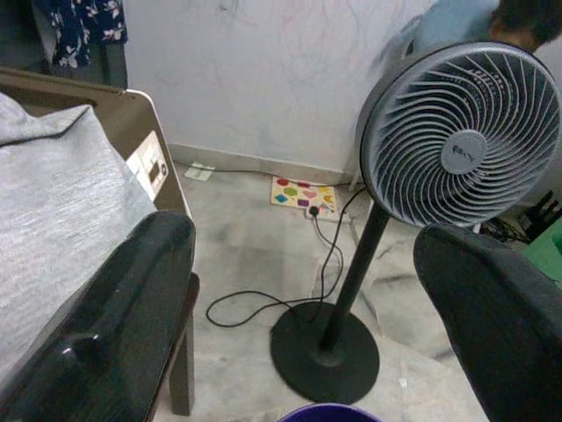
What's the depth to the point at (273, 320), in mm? That's 1003 mm.
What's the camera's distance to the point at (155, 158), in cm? Depth: 37.0 cm.
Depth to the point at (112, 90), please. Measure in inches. 14.2 in, roughly.
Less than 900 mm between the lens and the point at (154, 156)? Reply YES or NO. YES
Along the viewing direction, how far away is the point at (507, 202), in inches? The depth is 20.3 in.
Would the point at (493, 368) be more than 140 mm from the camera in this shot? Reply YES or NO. NO
